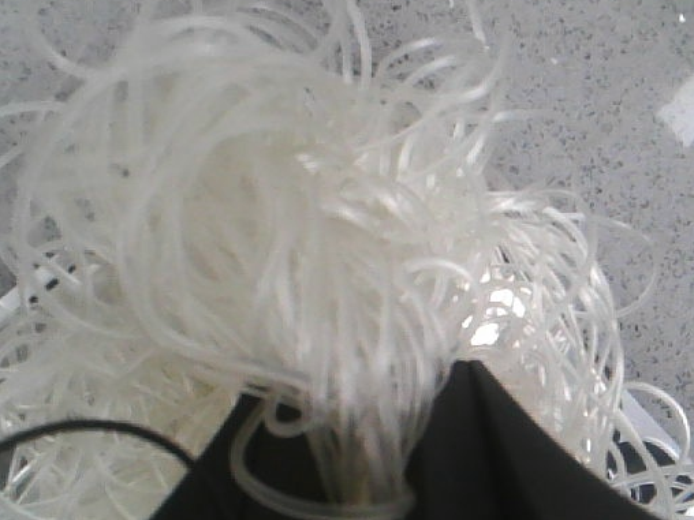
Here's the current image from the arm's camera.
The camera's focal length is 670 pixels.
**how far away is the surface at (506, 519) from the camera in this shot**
About 3.1 inches.

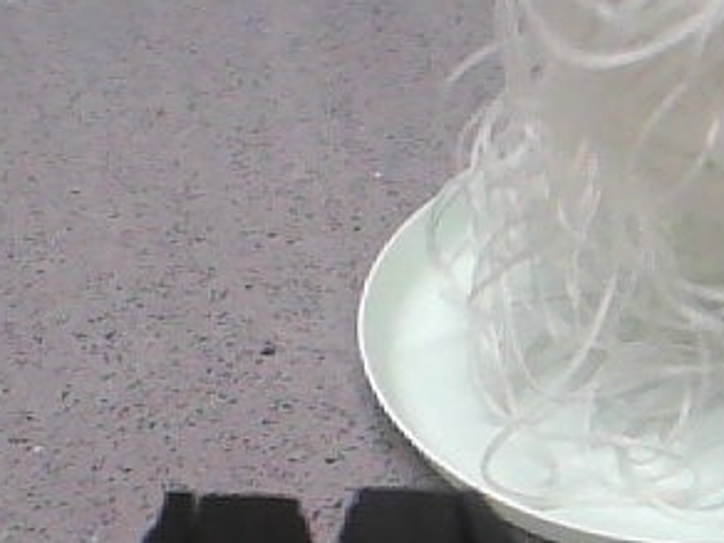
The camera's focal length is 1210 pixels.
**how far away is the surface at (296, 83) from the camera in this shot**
About 21.1 inches.

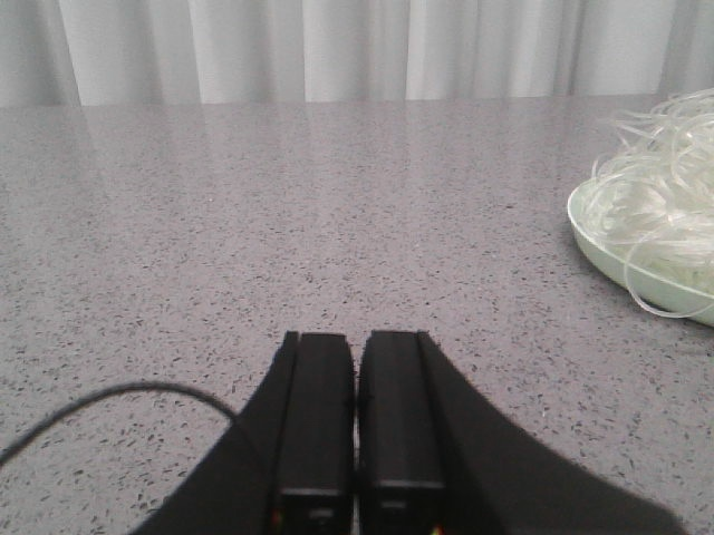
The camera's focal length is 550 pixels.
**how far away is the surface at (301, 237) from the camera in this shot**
About 13.3 inches.

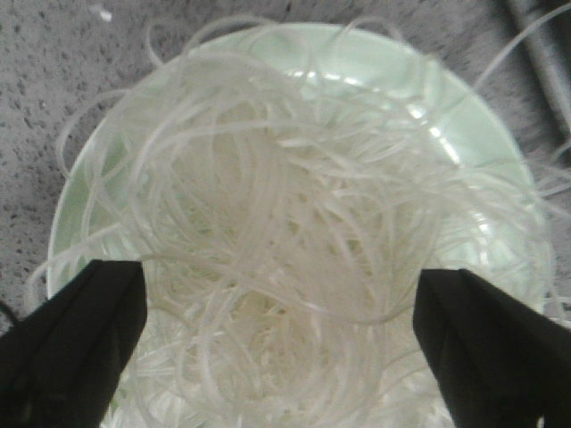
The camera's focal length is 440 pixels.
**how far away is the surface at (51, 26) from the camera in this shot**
About 6.5 inches.

